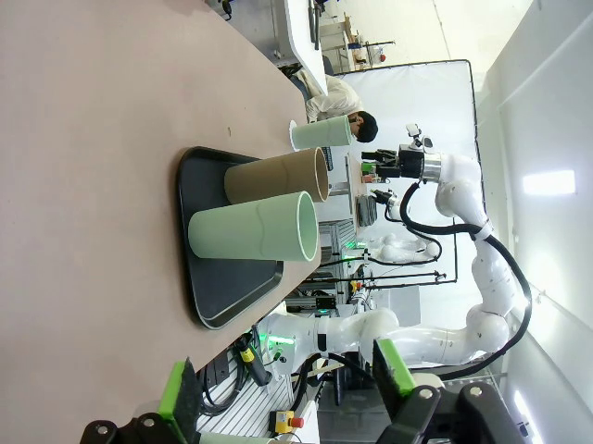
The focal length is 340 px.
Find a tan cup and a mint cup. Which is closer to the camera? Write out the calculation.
Tan cup: at (297, 171), depth ≈ 48.4 cm
Mint cup: at (274, 228), depth ≈ 38.4 cm
Depths: 38.4 < 48.4
Answer: mint cup
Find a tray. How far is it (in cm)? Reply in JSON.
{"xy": [223, 286], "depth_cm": 50.8}
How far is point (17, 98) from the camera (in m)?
0.198
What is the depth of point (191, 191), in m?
0.447
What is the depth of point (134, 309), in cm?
33.1
